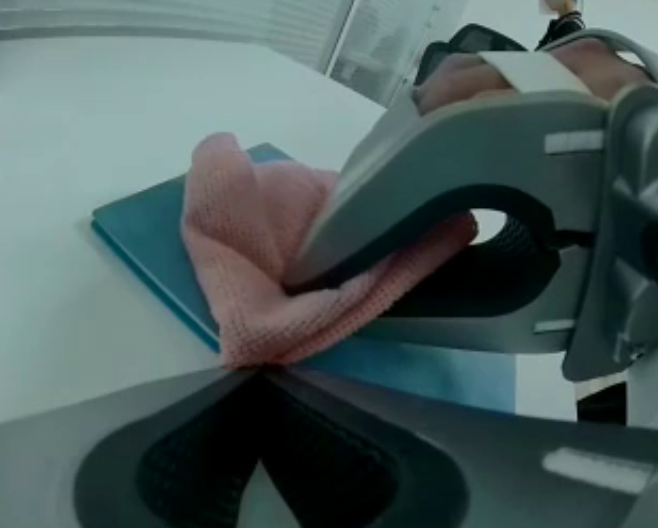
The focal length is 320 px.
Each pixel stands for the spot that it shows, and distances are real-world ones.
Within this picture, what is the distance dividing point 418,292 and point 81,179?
176 mm

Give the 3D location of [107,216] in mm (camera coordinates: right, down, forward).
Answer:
(-101, -20, 124)

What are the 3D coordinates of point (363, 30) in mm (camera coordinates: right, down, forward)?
(149, -757, 914)

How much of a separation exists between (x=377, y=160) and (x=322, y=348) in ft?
0.22

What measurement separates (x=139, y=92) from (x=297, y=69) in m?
0.38

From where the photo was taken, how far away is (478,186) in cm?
9.5

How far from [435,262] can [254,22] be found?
645mm

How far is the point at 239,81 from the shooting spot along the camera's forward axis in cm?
34.7

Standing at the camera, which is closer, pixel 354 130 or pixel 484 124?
pixel 484 124

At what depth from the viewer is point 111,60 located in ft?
0.81

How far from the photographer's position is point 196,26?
418 mm

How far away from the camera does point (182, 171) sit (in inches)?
7.16

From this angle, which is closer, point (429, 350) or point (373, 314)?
point (373, 314)

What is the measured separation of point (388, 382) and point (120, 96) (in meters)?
0.28

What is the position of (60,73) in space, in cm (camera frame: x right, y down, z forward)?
(-23.4, -16.9, 18.9)

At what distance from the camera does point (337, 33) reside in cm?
80.6

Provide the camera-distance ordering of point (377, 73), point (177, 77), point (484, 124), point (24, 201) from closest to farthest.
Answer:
point (484, 124) < point (24, 201) < point (177, 77) < point (377, 73)

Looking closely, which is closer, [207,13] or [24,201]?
[24,201]

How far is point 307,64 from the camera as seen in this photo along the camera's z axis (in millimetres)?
782

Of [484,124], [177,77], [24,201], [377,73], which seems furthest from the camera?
[377,73]

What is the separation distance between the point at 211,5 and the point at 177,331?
1.858ft

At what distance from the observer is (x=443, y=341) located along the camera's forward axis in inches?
5.34

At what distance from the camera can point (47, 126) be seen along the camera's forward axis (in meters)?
0.14
